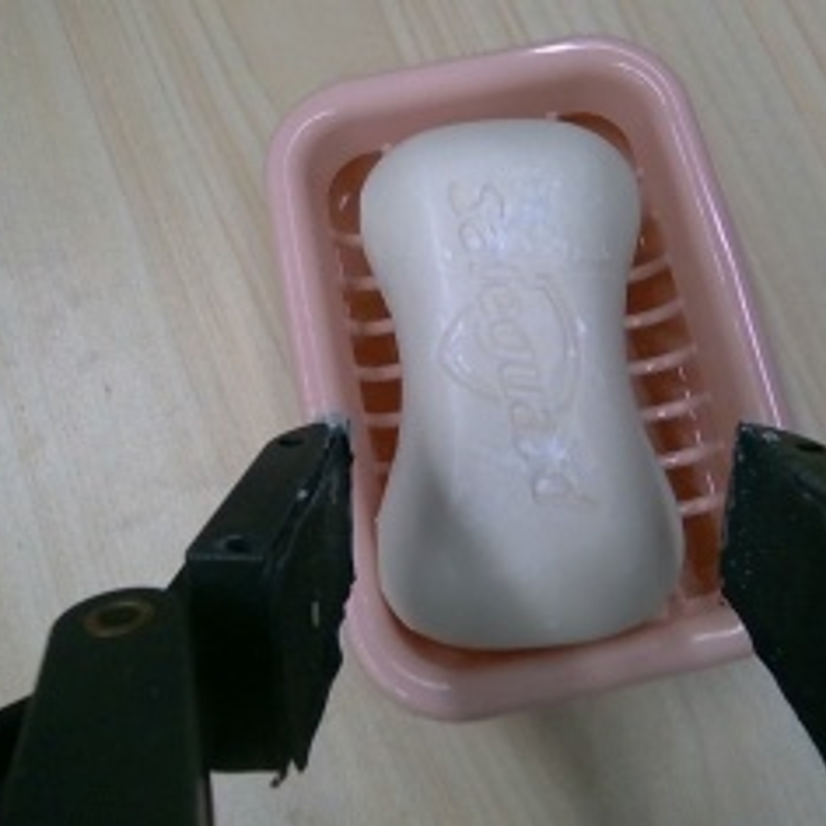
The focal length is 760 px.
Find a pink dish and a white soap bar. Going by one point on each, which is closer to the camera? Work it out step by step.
Pink dish: at (593, 82), depth ≈ 15.0 cm
White soap bar: at (530, 530), depth ≈ 11.8 cm
Compare the depths: 11.8 < 15.0
Closer: white soap bar
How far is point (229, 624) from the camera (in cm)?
6.9
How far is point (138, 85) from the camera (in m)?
0.18
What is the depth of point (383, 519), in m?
0.13
